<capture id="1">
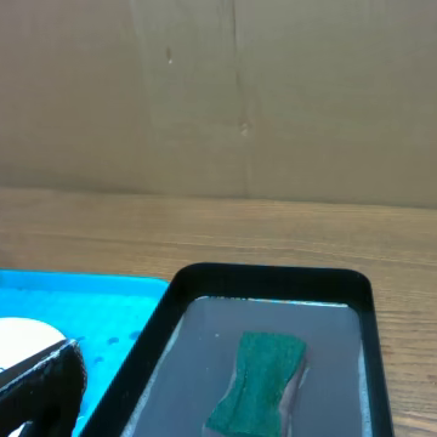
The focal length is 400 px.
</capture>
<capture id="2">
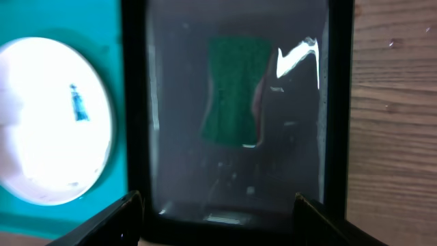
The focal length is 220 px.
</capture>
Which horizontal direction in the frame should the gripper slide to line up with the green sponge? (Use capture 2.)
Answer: right
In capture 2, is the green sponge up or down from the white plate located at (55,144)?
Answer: up
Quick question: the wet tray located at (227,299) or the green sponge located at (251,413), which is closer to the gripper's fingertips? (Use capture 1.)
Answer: green sponge
